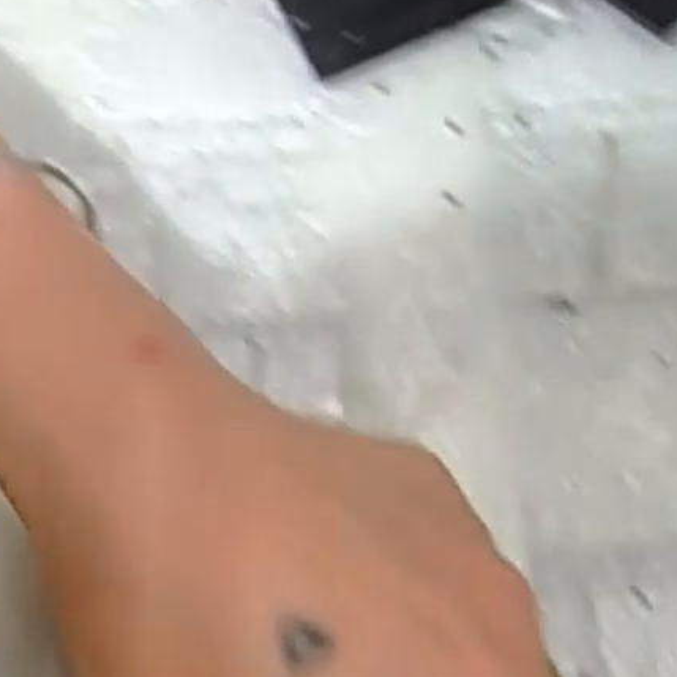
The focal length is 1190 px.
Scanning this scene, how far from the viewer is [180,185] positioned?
0.293 metres

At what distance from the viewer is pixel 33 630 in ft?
0.842

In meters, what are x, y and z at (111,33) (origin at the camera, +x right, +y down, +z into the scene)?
(-0.058, -0.077, 0.299)

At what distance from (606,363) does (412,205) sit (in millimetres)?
61

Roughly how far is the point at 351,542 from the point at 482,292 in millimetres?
107

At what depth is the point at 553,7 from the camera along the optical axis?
0.308 m

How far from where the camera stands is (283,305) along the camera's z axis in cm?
28.4

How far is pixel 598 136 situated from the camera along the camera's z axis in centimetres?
30.3

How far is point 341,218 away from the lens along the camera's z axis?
0.292 m

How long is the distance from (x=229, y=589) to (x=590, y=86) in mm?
180

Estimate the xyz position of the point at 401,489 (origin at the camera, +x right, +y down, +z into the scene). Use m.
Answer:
(0.012, 0.028, 0.218)

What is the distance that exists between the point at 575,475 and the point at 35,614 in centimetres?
12.6

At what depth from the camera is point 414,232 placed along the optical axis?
292mm

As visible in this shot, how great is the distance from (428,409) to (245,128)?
0.276ft

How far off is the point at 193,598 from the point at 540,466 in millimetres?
122

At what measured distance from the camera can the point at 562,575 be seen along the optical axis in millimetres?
274

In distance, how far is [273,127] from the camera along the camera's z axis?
29.8 cm

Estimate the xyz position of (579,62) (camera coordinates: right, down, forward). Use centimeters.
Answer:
(6.2, -7.1, 30.7)
